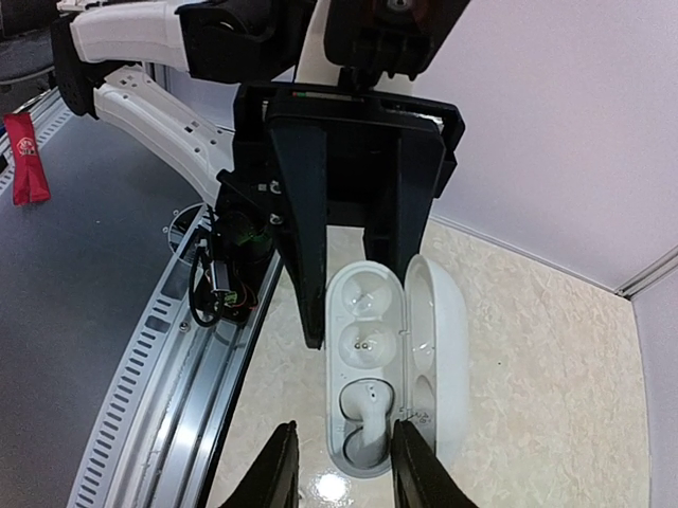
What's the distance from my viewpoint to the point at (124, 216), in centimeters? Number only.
43
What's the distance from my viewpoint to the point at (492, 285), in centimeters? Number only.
52
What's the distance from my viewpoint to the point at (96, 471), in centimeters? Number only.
26
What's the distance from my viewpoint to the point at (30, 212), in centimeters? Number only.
39
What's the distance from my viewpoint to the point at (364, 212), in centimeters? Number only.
17
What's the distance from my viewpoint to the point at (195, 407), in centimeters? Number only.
33
